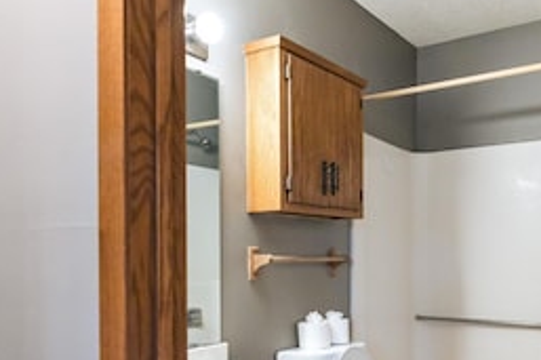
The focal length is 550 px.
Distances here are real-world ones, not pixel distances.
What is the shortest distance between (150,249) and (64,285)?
7.7 inches

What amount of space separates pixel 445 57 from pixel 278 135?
5.49ft

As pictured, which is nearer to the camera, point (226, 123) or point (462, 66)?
point (226, 123)

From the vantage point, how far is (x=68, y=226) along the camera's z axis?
37.6 inches

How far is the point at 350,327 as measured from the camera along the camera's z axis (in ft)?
8.42

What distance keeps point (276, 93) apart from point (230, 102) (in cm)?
18

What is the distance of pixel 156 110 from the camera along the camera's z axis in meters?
0.91

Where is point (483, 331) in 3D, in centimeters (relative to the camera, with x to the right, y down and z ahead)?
(120, 85, 287)

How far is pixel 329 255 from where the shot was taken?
2.51m

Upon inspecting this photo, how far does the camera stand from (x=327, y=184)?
2.26 m

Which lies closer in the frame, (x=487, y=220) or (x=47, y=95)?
(x=47, y=95)

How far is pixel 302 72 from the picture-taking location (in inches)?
86.1

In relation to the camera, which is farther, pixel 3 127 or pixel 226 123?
pixel 226 123

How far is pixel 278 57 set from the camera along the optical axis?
211 cm

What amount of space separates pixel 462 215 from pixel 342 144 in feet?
3.62

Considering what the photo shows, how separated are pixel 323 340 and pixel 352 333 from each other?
428mm

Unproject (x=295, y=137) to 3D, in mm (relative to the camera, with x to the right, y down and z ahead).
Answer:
(110, -148, 2130)

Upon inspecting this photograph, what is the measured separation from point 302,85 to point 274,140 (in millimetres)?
254

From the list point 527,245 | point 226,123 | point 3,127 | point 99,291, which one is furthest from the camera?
point 527,245

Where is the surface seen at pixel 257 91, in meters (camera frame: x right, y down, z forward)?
(-0.03, -0.32, 2.15)

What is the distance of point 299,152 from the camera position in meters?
2.14

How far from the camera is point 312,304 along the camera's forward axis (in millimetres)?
2391

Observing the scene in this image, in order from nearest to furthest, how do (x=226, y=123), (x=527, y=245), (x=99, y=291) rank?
(x=99, y=291) < (x=226, y=123) < (x=527, y=245)
